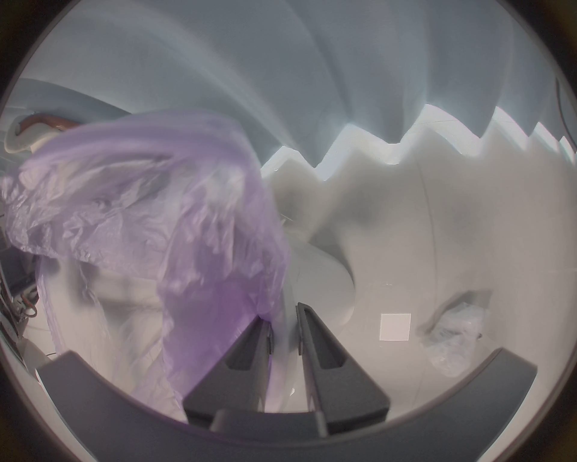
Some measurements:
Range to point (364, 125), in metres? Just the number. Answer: 0.270
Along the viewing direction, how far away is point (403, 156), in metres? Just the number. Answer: 0.268
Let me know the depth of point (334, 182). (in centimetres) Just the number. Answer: 35.0
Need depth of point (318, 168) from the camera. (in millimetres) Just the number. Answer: 377
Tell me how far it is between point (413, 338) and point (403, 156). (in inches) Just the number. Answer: 14.4
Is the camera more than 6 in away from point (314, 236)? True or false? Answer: True
